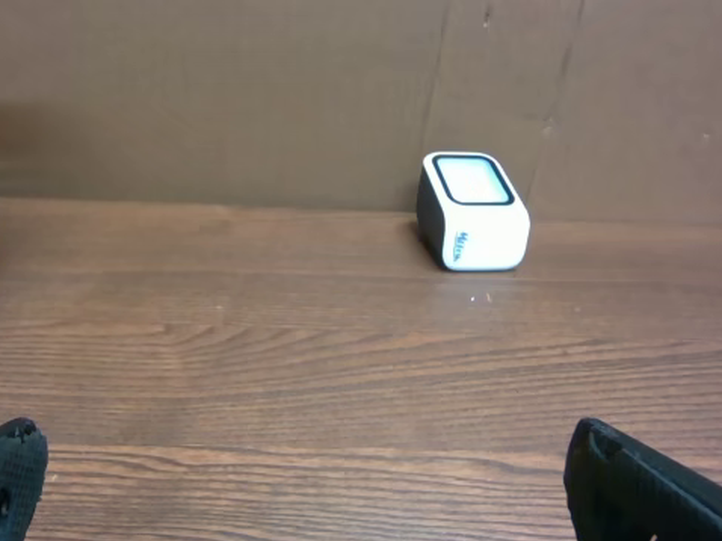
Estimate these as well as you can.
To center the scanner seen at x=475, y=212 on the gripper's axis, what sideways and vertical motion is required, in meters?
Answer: Right: 0.175 m, down: 0.086 m.
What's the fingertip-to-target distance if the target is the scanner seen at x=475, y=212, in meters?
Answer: Approximately 0.439 m.
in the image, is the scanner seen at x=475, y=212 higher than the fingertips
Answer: Yes.
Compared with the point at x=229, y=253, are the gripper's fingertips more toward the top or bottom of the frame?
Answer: Bottom.
